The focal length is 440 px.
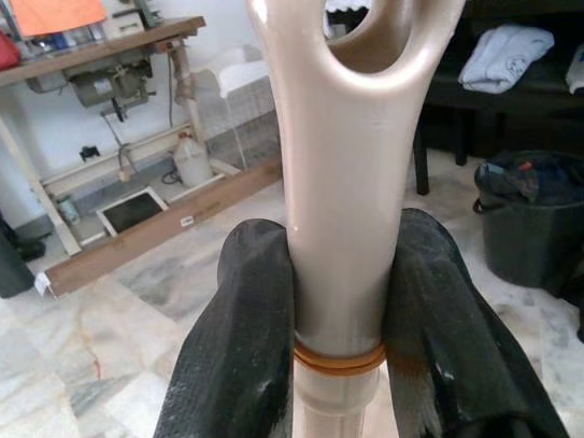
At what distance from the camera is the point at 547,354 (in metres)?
0.947

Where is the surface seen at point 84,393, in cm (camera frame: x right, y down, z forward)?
(-53.4, 44.9, 114.3)

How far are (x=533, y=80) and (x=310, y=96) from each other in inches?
48.19

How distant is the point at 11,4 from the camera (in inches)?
54.13

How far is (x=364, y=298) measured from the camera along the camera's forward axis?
83 millimetres

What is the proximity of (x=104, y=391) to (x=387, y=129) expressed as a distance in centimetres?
126.1

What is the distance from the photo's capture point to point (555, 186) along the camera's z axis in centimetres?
100.0

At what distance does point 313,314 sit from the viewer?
0.087m

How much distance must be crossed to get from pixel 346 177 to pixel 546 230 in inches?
42.36

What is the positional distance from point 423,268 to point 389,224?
0.034ft

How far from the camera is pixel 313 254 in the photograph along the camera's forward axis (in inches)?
3.07

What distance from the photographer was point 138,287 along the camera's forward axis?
58.31 inches

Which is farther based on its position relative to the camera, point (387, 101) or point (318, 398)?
point (318, 398)

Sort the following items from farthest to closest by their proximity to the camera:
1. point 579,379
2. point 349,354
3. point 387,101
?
1. point 579,379
2. point 349,354
3. point 387,101

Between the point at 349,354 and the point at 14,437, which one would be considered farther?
the point at 14,437

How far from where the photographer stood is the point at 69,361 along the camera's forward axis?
4.119 ft

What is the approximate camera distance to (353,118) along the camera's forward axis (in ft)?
0.207

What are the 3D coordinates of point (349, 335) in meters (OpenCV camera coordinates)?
(0.012, 0.024, 0.088)

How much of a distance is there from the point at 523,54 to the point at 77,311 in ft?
4.989

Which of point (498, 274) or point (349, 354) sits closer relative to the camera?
point (349, 354)

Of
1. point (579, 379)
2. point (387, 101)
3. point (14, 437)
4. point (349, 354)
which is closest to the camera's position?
point (387, 101)

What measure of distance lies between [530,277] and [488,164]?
0.306m

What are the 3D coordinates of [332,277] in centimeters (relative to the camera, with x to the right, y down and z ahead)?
(0.8, 1.1, 8.0)
